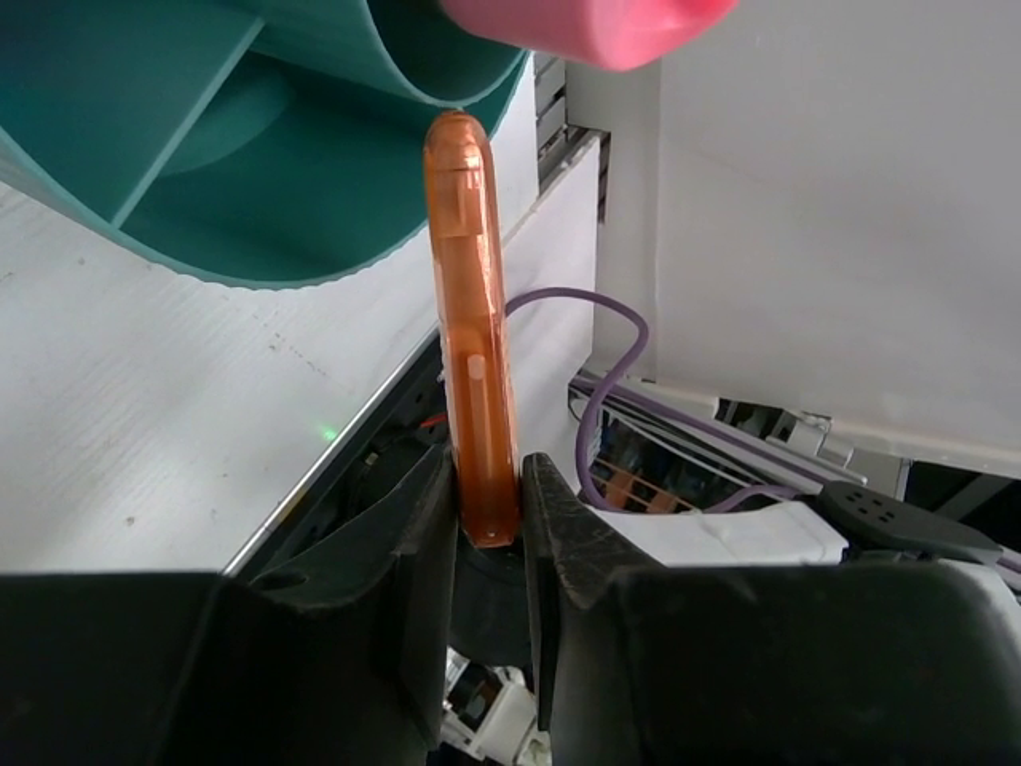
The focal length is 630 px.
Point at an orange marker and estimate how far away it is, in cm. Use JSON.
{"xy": [458, 158], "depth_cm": 10.9}
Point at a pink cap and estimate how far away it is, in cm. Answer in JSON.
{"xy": [603, 32], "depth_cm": 8.4}
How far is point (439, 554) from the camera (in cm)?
10.7
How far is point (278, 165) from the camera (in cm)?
17.9
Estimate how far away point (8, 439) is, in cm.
18.9
